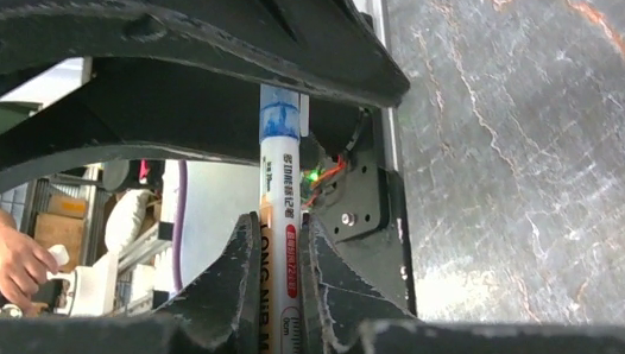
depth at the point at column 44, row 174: 16.6 centimetres.
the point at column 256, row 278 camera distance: 9.4 centimetres.
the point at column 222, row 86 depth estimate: 19.3 centimetres.
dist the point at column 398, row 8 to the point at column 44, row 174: 33.6 centimetres.
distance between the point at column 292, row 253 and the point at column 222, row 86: 10.2 centimetres.
